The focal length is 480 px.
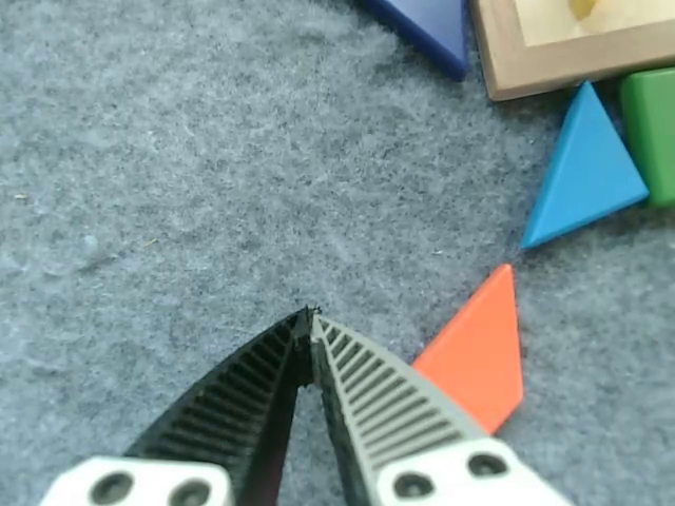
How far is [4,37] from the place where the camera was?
0.143 meters

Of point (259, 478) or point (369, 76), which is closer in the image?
point (259, 478)

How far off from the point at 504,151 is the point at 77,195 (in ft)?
0.401

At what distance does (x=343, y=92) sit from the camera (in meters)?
0.136

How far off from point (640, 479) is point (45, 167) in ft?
0.608

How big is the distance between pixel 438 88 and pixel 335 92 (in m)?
0.029

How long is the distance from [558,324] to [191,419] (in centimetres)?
9.6

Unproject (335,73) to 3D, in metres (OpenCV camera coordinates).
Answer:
(0.000, -0.052, 0.137)

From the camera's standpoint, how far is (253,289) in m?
0.134

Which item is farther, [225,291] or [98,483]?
[225,291]

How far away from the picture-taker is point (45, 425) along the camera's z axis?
134 mm

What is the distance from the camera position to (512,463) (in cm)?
7.1

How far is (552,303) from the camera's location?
12.9cm

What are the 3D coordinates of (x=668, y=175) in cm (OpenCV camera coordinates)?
(8.3, -2.0, 12.0)

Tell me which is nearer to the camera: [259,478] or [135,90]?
[259,478]

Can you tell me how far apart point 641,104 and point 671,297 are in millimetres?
51

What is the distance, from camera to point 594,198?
0.121 m

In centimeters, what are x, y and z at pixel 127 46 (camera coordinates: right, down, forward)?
(-6.2, -6.1, 14.1)

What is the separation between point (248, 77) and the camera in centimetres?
13.8

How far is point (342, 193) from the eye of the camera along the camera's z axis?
0.440 feet
